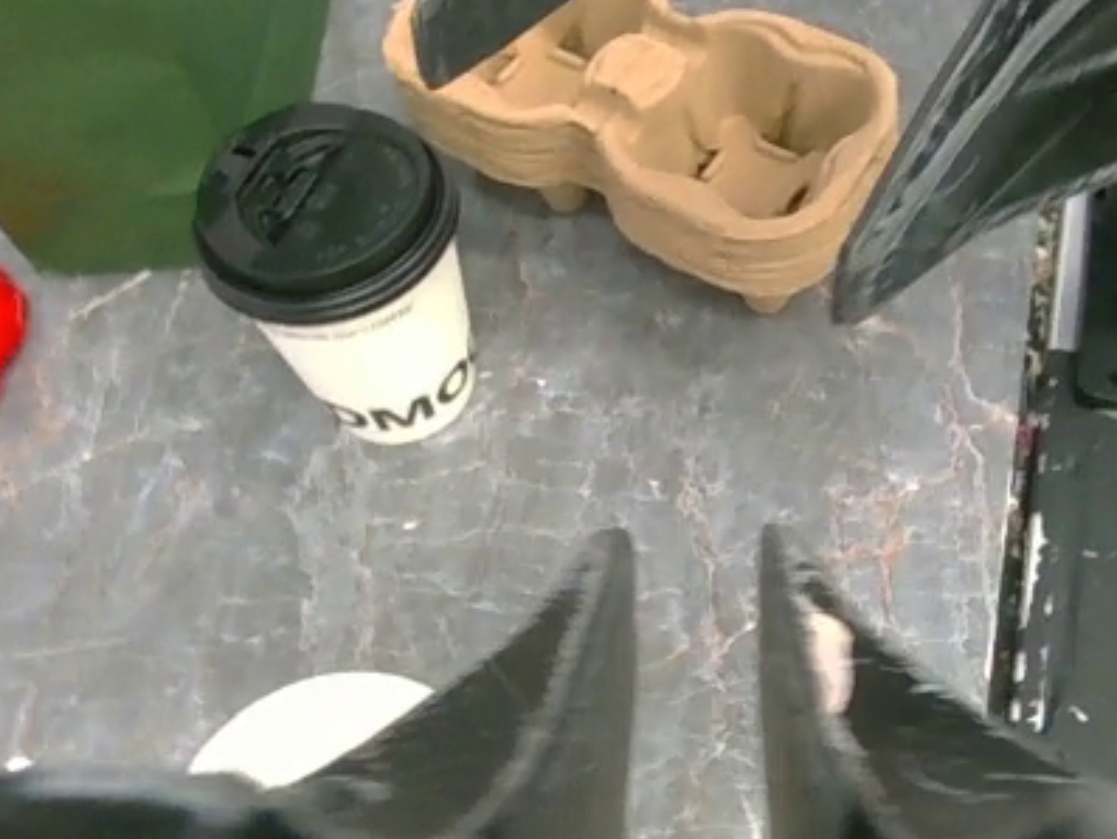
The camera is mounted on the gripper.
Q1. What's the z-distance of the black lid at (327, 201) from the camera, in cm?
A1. Roughly 40.7 centimeters.

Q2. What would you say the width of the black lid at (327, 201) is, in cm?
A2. Roughly 8.5 centimeters.

